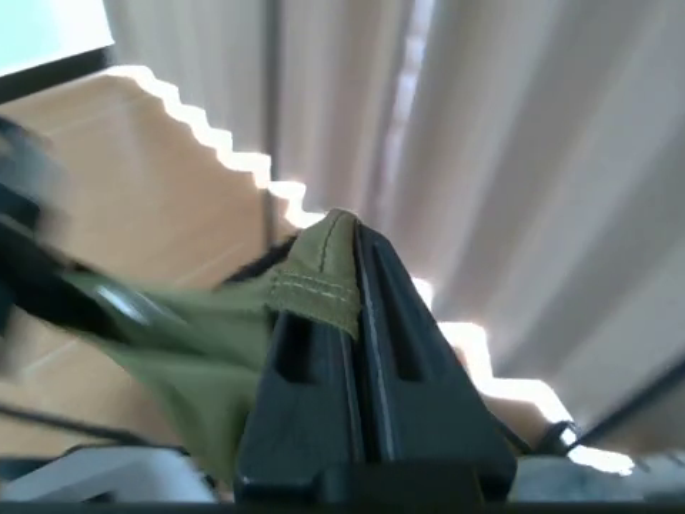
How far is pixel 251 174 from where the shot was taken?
1.41 m

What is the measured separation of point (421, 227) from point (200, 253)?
0.60 m

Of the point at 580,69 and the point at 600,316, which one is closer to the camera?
the point at 580,69

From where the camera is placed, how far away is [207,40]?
1.18 metres

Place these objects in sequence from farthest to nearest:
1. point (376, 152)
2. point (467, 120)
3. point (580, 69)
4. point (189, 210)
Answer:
point (189, 210) > point (376, 152) > point (467, 120) > point (580, 69)

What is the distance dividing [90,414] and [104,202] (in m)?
0.67

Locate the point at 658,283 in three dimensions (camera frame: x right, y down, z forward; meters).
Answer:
(0.461, 0.039, 0.703)

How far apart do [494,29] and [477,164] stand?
21.4cm

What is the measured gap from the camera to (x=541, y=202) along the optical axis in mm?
777

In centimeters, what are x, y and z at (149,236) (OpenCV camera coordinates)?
(-53.9, -5.7, 126.2)

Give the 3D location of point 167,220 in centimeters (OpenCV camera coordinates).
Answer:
(-50.1, -10.4, 130.1)

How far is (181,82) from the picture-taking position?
1.40 meters

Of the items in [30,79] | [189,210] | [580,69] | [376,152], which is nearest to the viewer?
[580,69]

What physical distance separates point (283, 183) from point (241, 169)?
202 mm

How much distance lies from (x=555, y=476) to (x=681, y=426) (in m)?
0.49

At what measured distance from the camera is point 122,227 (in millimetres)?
1274

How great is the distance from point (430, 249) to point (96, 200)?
0.99m

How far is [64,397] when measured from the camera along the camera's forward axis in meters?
0.94

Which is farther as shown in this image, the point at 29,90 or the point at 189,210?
the point at 29,90

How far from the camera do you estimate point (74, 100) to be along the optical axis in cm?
164.0

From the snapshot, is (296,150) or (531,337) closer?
(531,337)

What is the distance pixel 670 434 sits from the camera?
838 millimetres

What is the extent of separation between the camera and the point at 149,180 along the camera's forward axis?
1403mm
